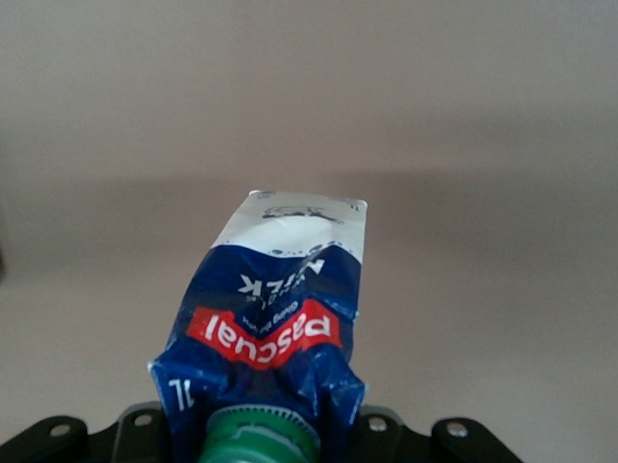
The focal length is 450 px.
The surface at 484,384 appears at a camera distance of 61 cm.
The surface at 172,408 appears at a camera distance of 11 cm.
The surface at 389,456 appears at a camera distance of 11 cm.
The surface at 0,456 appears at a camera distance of 10 cm.
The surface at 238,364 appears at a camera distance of 11 cm.
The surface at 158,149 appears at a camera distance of 48 cm.
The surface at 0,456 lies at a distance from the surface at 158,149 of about 41 cm.
